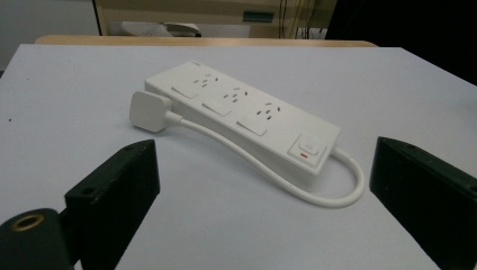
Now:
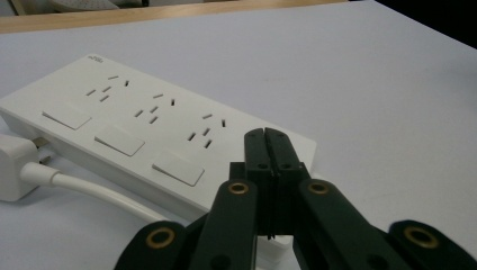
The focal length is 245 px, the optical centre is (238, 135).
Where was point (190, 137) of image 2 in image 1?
[258, 113]
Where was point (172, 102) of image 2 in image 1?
[246, 93]
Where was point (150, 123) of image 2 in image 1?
[233, 102]
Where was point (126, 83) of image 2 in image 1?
[216, 79]
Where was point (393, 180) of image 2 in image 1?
hidden
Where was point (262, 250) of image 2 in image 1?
[299, 178]
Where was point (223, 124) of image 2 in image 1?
[278, 109]
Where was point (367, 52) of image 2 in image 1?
[389, 84]
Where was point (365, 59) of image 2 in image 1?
[386, 89]
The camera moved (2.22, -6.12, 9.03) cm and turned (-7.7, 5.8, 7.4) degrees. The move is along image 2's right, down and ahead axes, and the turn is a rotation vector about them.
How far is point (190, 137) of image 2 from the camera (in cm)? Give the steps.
Match in image 1: (258, 113)
Lens distortion: small
With the camera's turn undone = (258, 113) rotated by (7.7, -5.8, -7.4) degrees = (228, 79)
Parallax in y = 79 − 137 = -58 px
Pixels from centre = 79 − 135 = -56 px
Depth = (focal length × move down − pixels from centre × move ahead) ÷ parallax = (245 × (-6.12) − (-56) × 9.03) ÷ (-58) = (-1499.4 − (-505.68)) ÷ (-58) = -993.72 ÷ (-58) = 17.1 cm
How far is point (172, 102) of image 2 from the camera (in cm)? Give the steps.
Match in image 1: (246, 93)
Lens distortion: small
With the camera's turn undone = (246, 93) rotated by (7.7, -5.8, -7.4) degrees = (213, 59)
Parallax in y = 59 − 102 = -43 px
Pixels from centre = 59 − 135 = -76 px
Depth = (focal length × move down − pixels from centre × move ahead) ÷ parallax = (245 × (-6.12) − (-76) × 9.03) ÷ (-43) = (-1499.4 − (-686.28)) ÷ (-43) = -813.12 ÷ (-43) = 18.9 cm
